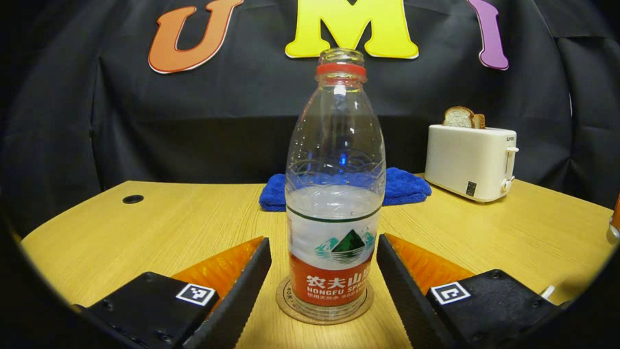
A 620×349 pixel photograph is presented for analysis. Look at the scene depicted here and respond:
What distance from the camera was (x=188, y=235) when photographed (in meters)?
0.259

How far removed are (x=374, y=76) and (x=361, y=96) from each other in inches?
15.94

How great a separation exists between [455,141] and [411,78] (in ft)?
0.690

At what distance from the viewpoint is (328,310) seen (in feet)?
0.430

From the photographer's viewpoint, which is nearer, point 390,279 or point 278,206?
point 390,279

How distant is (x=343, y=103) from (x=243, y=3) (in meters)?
0.579

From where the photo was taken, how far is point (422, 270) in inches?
3.83

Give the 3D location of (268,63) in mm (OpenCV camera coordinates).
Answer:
(-98, -277, 426)

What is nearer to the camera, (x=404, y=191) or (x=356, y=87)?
(x=356, y=87)

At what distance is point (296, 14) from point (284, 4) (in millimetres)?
53

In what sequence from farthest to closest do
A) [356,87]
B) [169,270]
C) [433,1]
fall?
[433,1] > [169,270] > [356,87]

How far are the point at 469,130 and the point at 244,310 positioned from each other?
16.98 inches

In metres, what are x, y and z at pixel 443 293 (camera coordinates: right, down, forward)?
(0.054, 0.060, 0.067)

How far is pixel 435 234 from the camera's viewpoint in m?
0.247

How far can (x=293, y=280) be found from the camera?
5.51 inches

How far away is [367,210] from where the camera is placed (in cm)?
10.9

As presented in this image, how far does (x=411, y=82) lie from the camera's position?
17.32 inches

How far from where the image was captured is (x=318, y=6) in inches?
15.19

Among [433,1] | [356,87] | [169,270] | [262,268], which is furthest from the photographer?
[433,1]

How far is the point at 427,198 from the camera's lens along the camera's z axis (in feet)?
1.211

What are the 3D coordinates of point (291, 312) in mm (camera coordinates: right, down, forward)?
(-17, 128, 144)

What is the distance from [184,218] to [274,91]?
0.340 meters

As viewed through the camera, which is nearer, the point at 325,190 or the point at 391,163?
the point at 325,190
